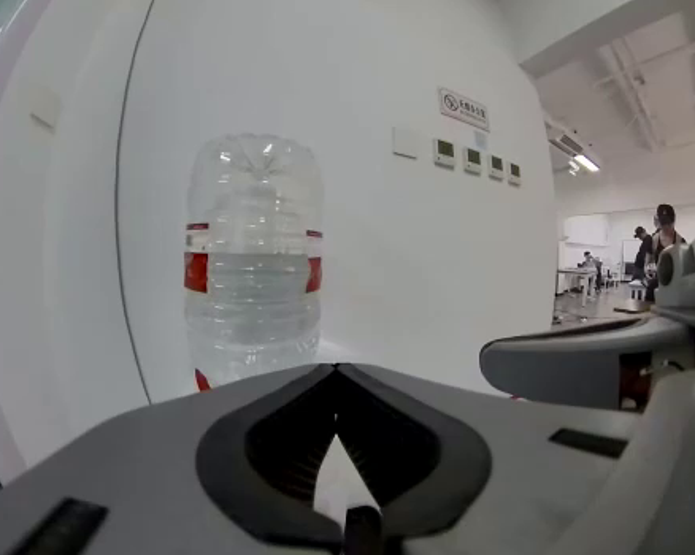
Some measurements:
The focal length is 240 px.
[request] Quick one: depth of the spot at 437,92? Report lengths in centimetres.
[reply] 70.2 cm
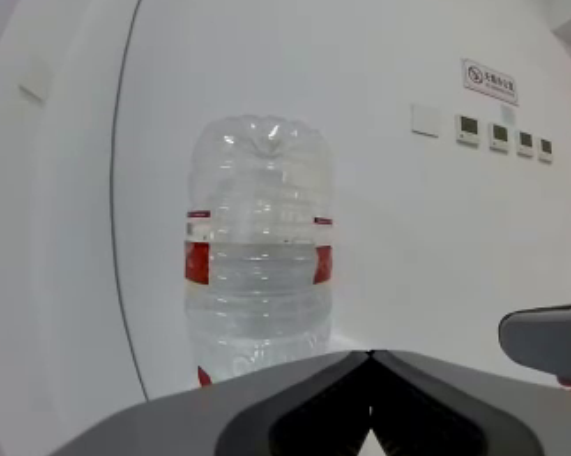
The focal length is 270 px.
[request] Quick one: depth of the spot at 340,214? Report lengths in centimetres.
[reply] 64.9 cm
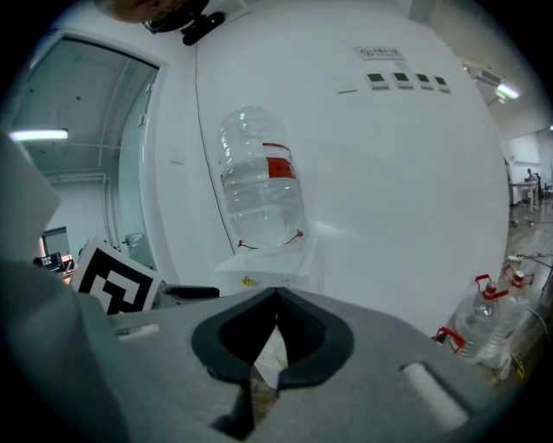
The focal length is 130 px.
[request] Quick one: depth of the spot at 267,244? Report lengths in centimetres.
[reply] 41.0 cm
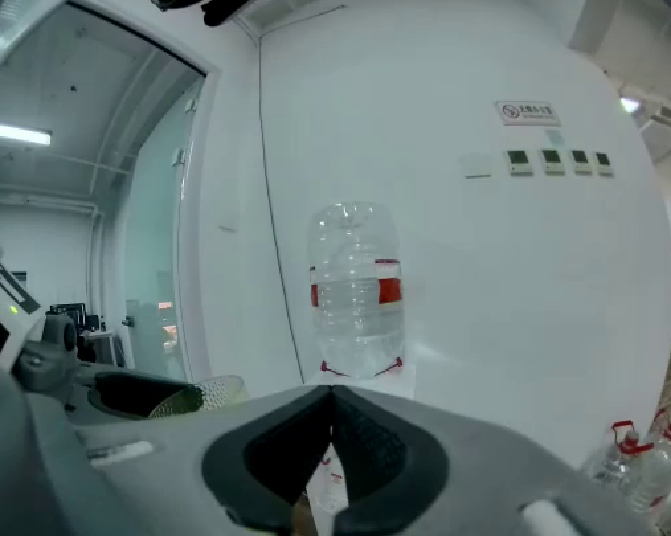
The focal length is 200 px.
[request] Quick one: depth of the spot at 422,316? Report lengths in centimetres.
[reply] 61.8 cm
